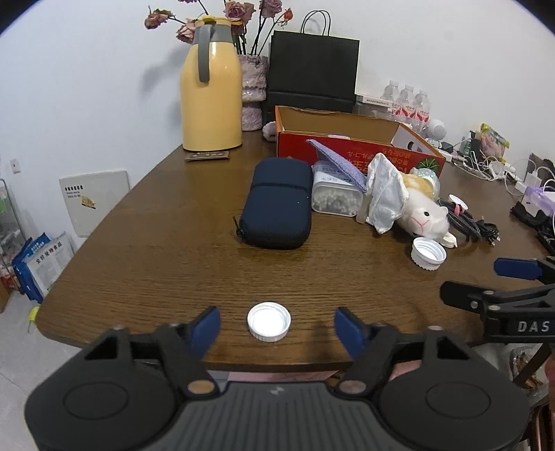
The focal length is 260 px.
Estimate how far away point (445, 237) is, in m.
0.276
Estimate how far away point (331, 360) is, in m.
0.159
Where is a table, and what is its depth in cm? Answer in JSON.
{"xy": [146, 249], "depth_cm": 23.9}
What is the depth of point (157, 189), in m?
0.355
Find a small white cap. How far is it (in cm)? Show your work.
Location: (269, 321)
Opposite edges: (247, 322), (291, 322)
Span in the image = 291 − 247 = 44 px
Real span ≈ 3.0 cm
Distance from the camera = focal length × real span ÷ span in the image = 260 × 3.0 ÷ 44 = 17.7 cm
